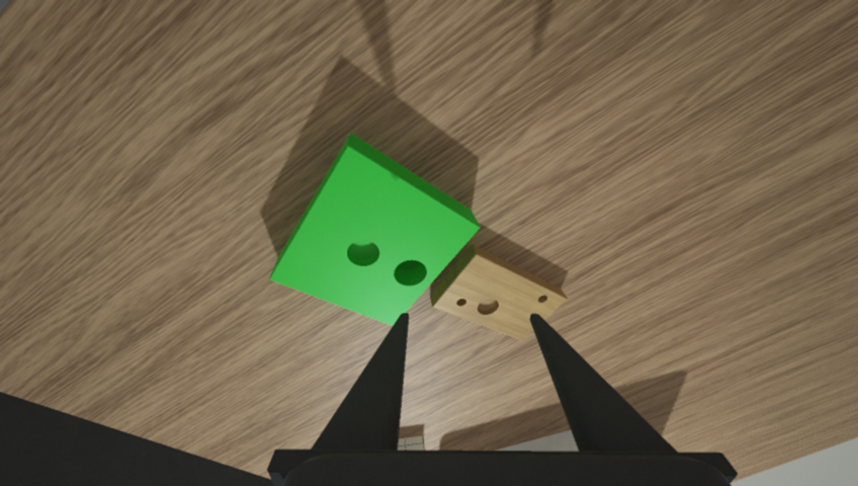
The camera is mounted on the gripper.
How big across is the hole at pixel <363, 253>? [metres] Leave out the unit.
0.018
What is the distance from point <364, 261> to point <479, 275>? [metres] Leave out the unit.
0.075
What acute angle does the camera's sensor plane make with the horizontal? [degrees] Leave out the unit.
35
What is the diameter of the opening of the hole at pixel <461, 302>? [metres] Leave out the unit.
0.007
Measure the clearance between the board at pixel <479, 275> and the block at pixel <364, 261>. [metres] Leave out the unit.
0.016
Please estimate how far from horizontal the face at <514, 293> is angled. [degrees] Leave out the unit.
0
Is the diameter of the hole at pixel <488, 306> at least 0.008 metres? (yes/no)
yes
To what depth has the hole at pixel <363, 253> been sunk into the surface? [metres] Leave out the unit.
0.006
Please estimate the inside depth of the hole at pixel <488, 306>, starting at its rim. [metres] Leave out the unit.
0.004
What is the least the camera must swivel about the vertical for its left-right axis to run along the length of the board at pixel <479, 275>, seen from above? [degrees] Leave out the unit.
33
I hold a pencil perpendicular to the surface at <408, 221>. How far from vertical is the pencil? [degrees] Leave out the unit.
0
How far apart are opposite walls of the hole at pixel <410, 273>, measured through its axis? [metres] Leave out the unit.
0.020
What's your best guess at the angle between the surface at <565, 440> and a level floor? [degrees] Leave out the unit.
90
